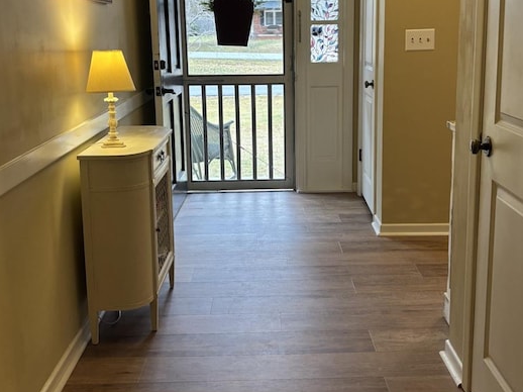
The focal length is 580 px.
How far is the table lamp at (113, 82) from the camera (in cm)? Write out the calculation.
Opposite edges: (94, 50), (123, 145)
Real span ≈ 40.0 cm
Apparent span = √((123 − 94)² + (145 − 50)²) = 99 px
Distance from the camera = focal length × real span / apparent span = 580 × 40.0 / 99 = 234.3 cm
